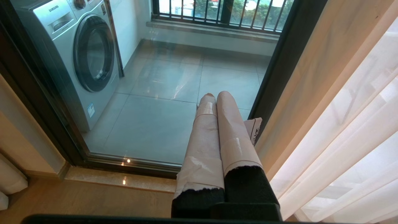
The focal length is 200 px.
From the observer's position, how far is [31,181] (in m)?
1.16

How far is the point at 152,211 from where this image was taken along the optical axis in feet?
3.67

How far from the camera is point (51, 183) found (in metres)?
1.16

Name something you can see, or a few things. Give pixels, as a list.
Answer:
- sill (124, 180)

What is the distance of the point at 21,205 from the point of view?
108.2cm

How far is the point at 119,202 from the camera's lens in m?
1.13

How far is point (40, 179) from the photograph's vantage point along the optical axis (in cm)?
116.8

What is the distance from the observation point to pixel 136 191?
1184 mm
